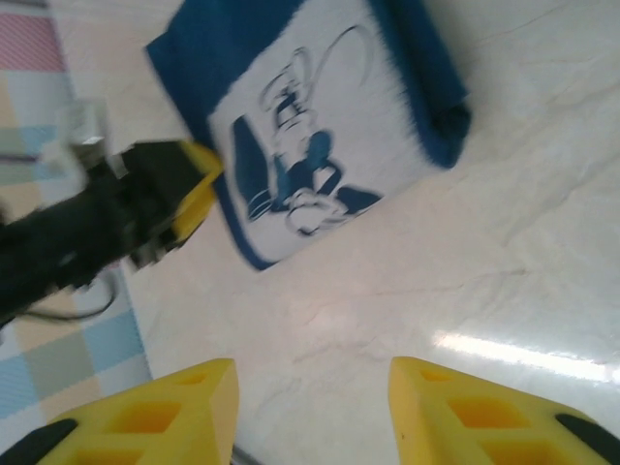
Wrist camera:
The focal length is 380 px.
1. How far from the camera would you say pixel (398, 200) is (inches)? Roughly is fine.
I'd estimate 9 in.
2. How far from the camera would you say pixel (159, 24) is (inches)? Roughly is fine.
I'd estimate 15 in.
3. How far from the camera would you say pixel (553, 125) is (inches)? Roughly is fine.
I'd estimate 7 in.
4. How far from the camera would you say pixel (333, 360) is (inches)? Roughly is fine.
I'd estimate 13 in.
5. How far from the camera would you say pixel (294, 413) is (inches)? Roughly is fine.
I'd estimate 15 in.
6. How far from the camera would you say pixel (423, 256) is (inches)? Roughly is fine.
I'd estimate 9 in.
